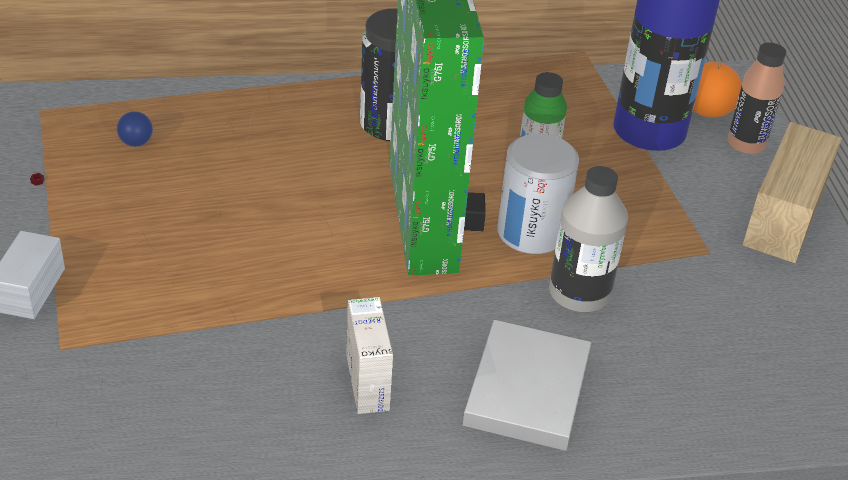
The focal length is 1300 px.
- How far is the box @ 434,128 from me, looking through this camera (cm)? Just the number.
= 121
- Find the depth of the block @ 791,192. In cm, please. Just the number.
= 135
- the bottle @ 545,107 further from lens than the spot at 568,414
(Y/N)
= Y
